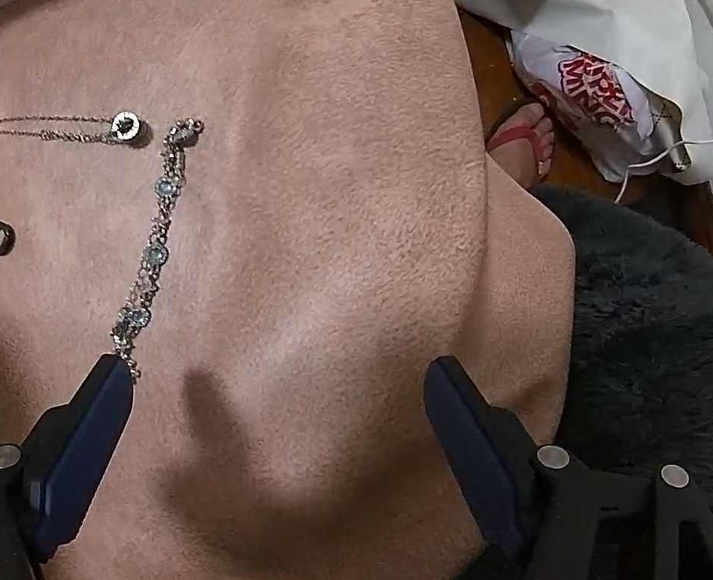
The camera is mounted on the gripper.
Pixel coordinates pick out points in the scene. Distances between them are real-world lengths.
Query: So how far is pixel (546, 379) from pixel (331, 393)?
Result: Estimated: 7.9 centimetres.
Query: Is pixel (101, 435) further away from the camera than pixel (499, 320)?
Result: no
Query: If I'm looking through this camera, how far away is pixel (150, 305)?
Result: Its depth is about 14.5 centimetres.
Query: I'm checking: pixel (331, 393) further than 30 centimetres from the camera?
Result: no
